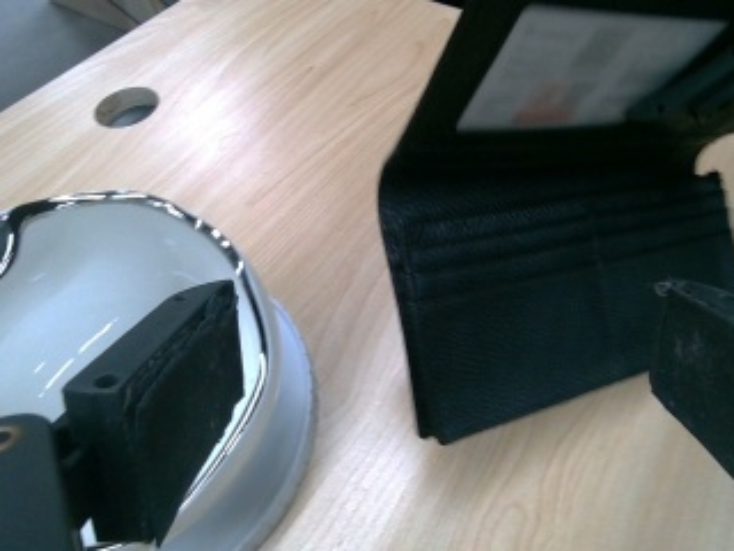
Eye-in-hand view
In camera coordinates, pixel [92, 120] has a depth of 39.1 cm.
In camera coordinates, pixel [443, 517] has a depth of 21.6 cm.
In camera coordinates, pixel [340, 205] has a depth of 32.3 cm.
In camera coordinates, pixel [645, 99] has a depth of 17.9 cm.
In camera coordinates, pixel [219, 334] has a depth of 9.0 cm.
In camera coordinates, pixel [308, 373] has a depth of 24.6 cm.
